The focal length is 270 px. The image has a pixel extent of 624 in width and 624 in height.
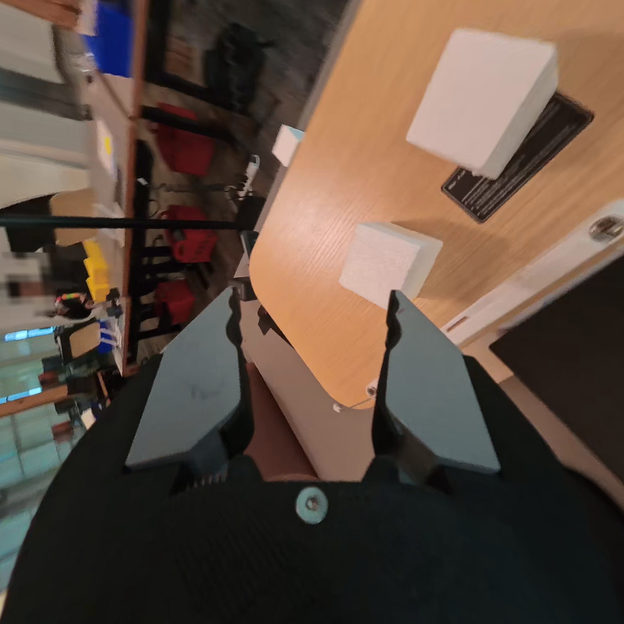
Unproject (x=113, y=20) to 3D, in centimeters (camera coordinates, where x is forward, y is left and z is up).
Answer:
(101.0, 71.3, 104.7)

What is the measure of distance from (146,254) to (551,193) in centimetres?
258.4

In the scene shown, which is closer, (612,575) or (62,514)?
(62,514)

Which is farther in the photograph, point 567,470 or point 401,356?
point 567,470

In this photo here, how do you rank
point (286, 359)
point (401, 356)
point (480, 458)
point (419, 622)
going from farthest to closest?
point (286, 359) > point (401, 356) > point (480, 458) > point (419, 622)

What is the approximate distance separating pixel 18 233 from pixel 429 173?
187.8 cm

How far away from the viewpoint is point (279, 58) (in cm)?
150.0

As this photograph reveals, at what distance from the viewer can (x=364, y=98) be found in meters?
0.217

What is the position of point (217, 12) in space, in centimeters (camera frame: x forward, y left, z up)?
(177.4, 59.6, 190.1)

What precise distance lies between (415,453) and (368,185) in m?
0.220

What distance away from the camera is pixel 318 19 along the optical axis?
4.248 feet

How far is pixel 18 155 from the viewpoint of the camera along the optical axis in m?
3.400

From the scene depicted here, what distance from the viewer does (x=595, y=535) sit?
0.294 metres

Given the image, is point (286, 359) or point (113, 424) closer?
point (113, 424)

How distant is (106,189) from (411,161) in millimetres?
2071

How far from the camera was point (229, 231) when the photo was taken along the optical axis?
2174 mm

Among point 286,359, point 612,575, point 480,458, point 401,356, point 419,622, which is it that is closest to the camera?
point 419,622

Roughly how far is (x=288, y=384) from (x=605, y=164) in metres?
0.625

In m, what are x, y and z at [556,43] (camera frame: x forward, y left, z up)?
(0.146, -0.131, 0.143)

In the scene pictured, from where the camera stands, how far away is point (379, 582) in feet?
0.133

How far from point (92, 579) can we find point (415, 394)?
73 mm

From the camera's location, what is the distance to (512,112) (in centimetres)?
12.7

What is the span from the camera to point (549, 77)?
12.9cm
